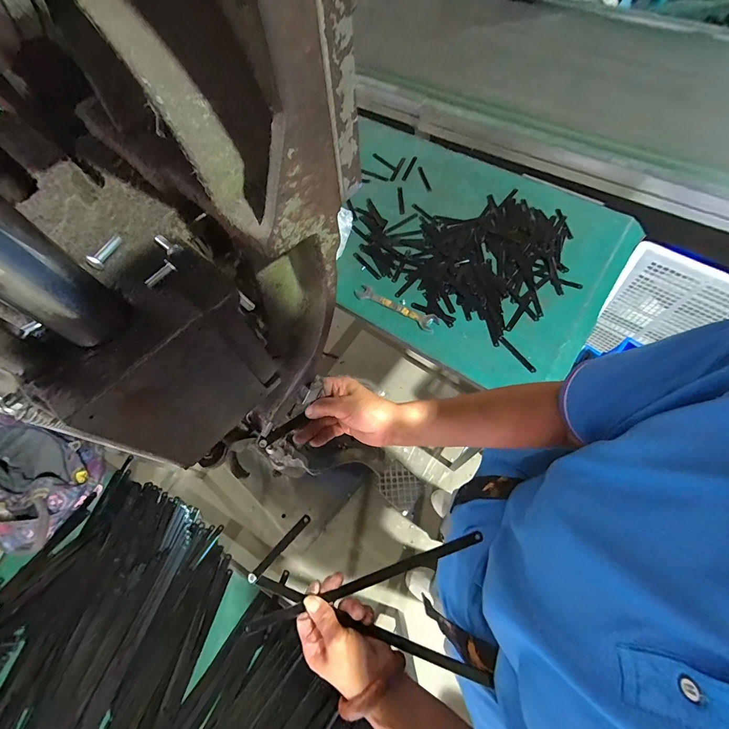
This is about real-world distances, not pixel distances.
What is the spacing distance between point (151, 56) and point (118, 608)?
0.825m

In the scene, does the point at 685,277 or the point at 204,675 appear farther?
the point at 685,277

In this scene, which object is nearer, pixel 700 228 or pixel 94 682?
pixel 94 682

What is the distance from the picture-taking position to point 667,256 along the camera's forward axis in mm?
1038

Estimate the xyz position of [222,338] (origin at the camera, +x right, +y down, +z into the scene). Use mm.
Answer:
(-84, -16, 206)

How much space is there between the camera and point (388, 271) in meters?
0.844

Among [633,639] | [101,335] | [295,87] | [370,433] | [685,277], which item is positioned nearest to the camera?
[295,87]

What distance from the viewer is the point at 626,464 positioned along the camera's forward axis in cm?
24.6

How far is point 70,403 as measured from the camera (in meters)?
0.163

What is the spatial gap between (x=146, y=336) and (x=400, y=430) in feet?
0.976

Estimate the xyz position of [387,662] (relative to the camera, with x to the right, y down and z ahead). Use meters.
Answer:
(0.023, 0.306, 0.359)

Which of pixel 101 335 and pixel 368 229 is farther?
pixel 368 229

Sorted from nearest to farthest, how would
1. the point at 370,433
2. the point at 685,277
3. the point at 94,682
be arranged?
1. the point at 370,433
2. the point at 94,682
3. the point at 685,277

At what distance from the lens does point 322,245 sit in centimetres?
21.5

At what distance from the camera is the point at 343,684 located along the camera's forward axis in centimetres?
34.9

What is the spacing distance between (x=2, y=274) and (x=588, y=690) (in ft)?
1.236

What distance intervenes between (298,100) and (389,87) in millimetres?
1305

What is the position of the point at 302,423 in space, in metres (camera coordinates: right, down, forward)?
(-0.077, 0.074, 0.437)

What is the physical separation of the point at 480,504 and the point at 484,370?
1.081 feet

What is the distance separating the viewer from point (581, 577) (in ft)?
0.823

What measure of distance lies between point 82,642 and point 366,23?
1937 millimetres

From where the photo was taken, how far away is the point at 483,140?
109.1 centimetres

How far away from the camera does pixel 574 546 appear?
26.3 centimetres
